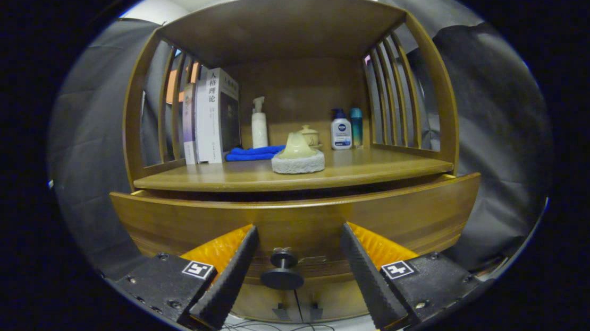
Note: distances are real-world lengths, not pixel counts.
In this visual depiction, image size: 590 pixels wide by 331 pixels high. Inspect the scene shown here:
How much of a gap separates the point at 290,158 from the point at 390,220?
145 mm

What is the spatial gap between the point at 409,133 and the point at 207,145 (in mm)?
467

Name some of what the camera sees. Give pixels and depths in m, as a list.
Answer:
- folded blue cloth (252, 153): 0.388 m
- white lotion bottle (340, 131): 0.482 m
- countertop (382, 171): 0.197 m
- small ceramic jar (309, 135): 0.446 m
- grey sponge (298, 160): 0.216 m
- white pump bottle (259, 124): 0.476 m

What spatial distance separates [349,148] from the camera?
0.496 m

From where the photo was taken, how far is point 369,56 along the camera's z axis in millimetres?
406

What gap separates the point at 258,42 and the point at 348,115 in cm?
37.7

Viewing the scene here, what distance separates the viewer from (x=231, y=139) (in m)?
0.445

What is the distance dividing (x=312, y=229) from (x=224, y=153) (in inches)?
12.73

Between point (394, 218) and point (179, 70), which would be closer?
point (394, 218)

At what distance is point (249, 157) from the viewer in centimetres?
38.4

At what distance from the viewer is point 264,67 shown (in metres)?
0.480

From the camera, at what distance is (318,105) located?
1.664 feet

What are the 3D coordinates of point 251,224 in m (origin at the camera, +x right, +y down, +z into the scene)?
(-0.039, 0.060, 0.143)

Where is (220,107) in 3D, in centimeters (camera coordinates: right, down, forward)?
(-17.7, -15.7, 36.3)

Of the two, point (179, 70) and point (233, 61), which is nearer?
point (179, 70)

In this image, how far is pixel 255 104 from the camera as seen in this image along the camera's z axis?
0.489 metres

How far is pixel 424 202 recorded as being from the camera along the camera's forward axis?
5.63 inches

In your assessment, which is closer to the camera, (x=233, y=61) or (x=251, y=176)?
(x=251, y=176)
